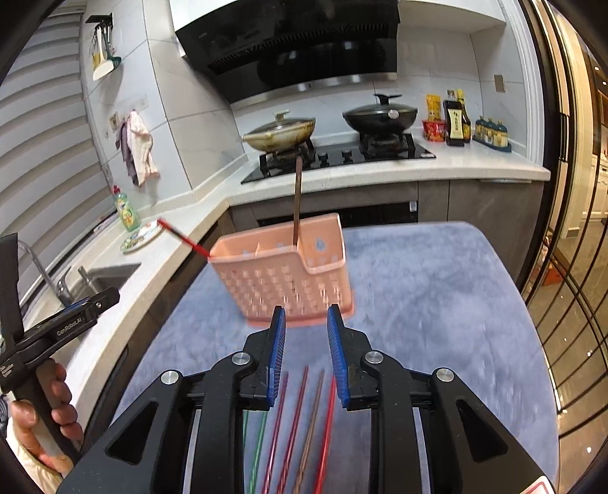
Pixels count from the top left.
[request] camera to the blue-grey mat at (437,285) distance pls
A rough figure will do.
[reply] About 35 centimeters from the camera.
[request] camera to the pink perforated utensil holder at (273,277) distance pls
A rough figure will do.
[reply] About 30 centimeters from the camera.
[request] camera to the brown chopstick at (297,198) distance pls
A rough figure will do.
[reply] About 31 centimeters from the camera.
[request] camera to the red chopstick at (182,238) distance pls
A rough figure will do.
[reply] About 28 centimeters from the camera.
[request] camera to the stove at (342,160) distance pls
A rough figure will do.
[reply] About 83 centimeters from the camera.
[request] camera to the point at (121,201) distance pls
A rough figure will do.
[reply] About 76 centimeters from the camera.
